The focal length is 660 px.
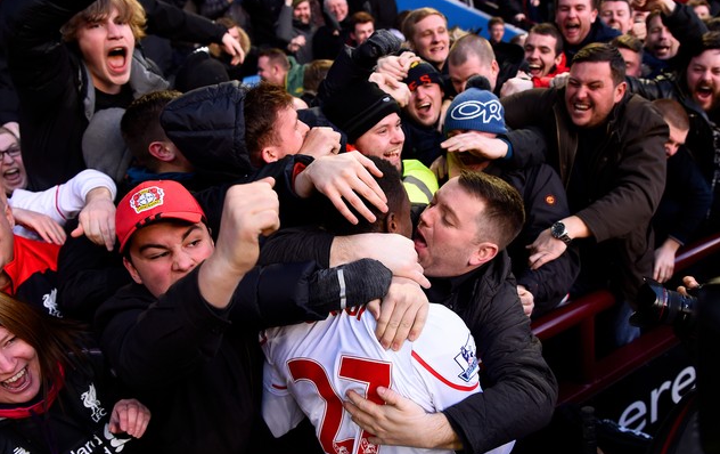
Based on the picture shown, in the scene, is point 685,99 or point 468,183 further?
point 685,99

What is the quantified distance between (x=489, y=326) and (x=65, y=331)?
1415 mm

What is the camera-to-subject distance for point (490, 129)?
324cm

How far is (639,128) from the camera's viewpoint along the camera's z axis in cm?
340

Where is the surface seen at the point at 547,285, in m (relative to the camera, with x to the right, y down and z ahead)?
(0.85, 0.27, 3.02)

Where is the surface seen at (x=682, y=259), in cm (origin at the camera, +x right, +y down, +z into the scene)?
(172, 17, 355)

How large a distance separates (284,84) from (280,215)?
4.65 meters

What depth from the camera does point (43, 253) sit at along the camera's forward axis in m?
2.65

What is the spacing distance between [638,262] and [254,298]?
7.74ft

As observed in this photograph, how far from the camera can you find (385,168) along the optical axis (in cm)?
224

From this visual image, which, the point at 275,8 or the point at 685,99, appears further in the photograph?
the point at 275,8

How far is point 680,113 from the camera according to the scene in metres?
3.92

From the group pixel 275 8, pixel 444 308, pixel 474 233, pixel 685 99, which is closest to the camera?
pixel 444 308

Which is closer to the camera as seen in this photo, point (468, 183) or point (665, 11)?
point (468, 183)

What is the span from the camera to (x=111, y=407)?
2.07m

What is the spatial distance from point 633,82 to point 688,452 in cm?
352

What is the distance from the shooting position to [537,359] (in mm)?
2151

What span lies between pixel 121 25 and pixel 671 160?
10.3 ft

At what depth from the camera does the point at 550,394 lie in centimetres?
209

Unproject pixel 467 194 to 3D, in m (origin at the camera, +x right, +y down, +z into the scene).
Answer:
(0.40, -0.12, 2.47)

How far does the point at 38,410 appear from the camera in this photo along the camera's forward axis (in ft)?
6.54

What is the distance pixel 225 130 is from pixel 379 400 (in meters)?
1.21

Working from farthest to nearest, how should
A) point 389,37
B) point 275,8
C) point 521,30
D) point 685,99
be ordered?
point 521,30, point 275,8, point 685,99, point 389,37
